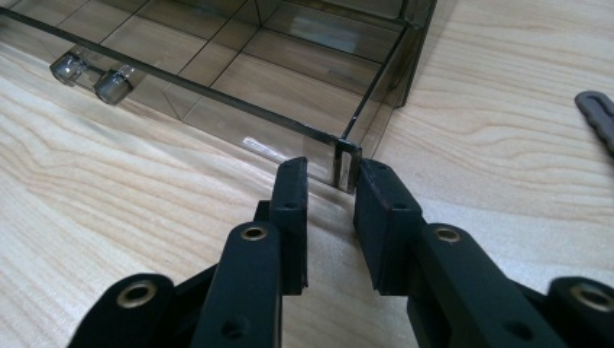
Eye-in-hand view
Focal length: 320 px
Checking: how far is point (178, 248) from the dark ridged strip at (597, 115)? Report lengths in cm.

It comes to 16.7 centimetres.

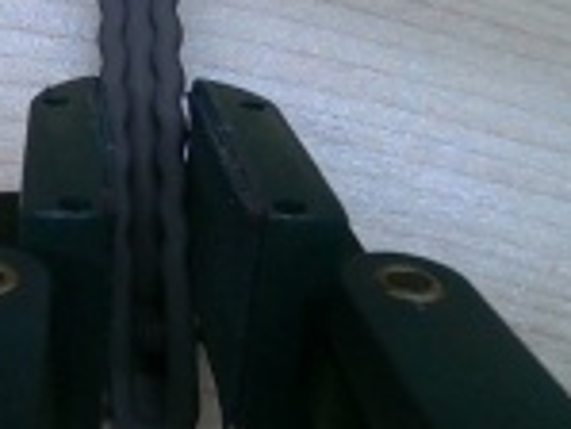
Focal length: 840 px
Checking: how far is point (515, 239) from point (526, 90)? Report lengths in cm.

It comes to 2.3 centimetres.

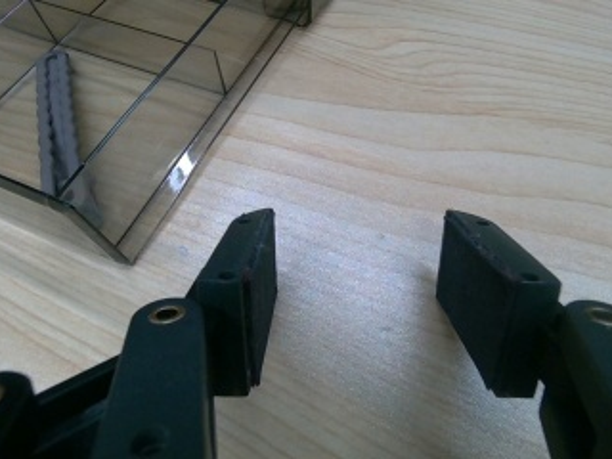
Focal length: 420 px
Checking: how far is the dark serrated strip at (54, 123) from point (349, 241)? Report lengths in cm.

It comes to 9.6 centimetres.

